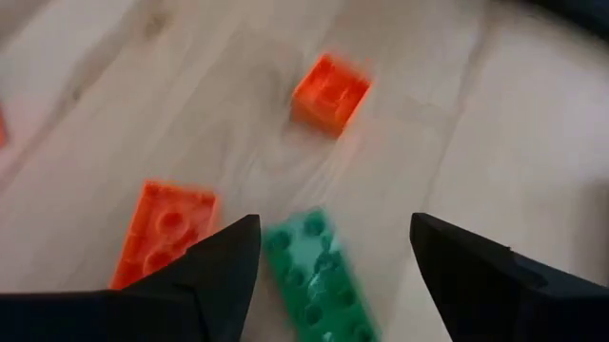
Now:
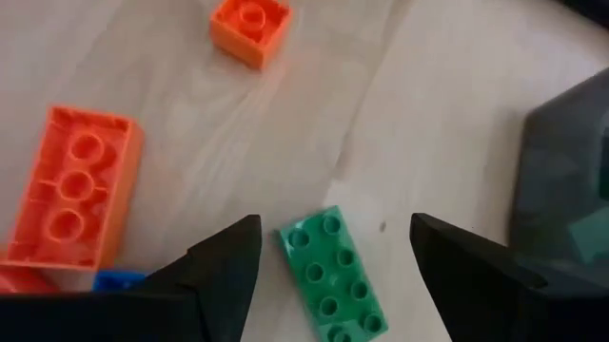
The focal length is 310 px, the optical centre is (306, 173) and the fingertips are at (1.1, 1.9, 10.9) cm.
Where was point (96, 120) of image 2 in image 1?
[183, 196]
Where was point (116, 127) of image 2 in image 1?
[201, 204]
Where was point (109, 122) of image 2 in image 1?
[196, 198]
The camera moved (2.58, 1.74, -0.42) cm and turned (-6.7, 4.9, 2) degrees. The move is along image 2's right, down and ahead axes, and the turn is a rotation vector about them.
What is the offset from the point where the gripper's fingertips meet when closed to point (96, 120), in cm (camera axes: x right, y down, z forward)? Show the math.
Same point in image 1: (183, 196)
Lens distortion: small
Without the rotation = (183, 196) rotated by (6.7, -4.9, -2) degrees = (152, 165)
Shift in x = 152 − 96 = 56 px
Pixels from centre = 152 − 306 = -154 px
Depth = (focal length × move right − pixels from centre × move ahead) ÷ shift = (310 × 2.58 − (-154) × (-0.42)) ÷ 56 = (799.8 − 64.68) ÷ 56 = 735.12 ÷ 56 = 13.1 cm
Right of the camera = (x − centre x) × depth ÷ focal length = (96 − 306) × 13.1 ÷ 310 = -8.9 cm
Down from the camera = (y − centre y) × depth ÷ focal length = (120 − 173) × 13.1 ÷ 310 = -2.2 cm
Offset = (right, down, depth) − fingertips = (-8.9, -2.2, 13.1) − (1.1, 1.9, 10.9) = (-10.0, -4.1, 2.2) cm
If I closed now, would that point be between the fingertips? no
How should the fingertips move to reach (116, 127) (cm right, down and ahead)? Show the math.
Same point in image 1: (201, 204)
Lens distortion: small
Without the rotation = (201, 204) rotated by (6.7, -4.9, -2) degrees = (172, 172)
Shift in x = 172 − 116 = 56 px
Pixels from centre = 172 − 306 = -134 px
Depth = (focal length × move right − pixels from centre × move ahead) ÷ shift = (310 × 2.58 − (-134) × (-0.42)) ÷ 56 = (799.8 − 56.28) ÷ 56 = 743.52 ÷ 56 = 13.3 cm
Right of the camera ≈ -8.3 cm
Down from the camera ≈ -2.0 cm
Offset = (right, down, depth) − fingertips = (-8.3, -2.0, 13.3) − (1.1, 1.9, 10.9) = (-9.4, -3.9, 2.4) cm
If I closed now, would that point be between the fingertips? no
